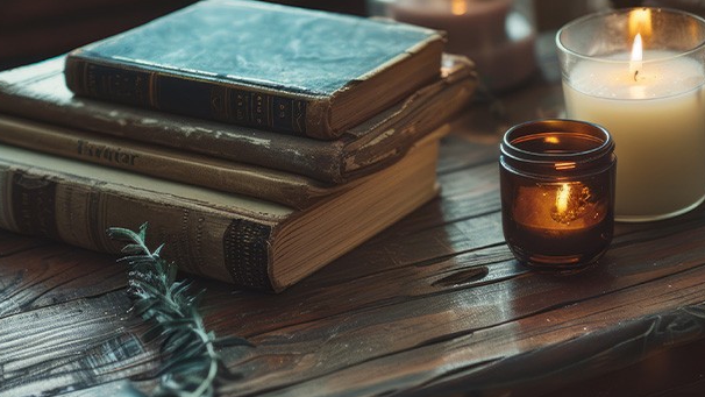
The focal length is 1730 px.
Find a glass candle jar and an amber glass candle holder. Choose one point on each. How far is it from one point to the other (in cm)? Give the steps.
Glass candle jar: at (645, 101), depth ≈ 83.9 cm
Amber glass candle holder: at (557, 192), depth ≈ 80.7 cm
Difference across the image ≈ 6.3 cm
Depth difference = 83.9 - 80.7 = 3.2 cm
Total distance = sqrt(difference across the image^2 + depth difference^2) = sqrt(6.3^2 + 3.2^2) = 7.1 cm
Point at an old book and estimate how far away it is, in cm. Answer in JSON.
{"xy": [176, 210], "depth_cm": 83.3}
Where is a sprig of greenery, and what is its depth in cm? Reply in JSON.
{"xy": [173, 331], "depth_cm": 78.9}
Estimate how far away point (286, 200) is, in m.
0.813
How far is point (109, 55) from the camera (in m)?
0.885
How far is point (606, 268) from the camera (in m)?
0.823
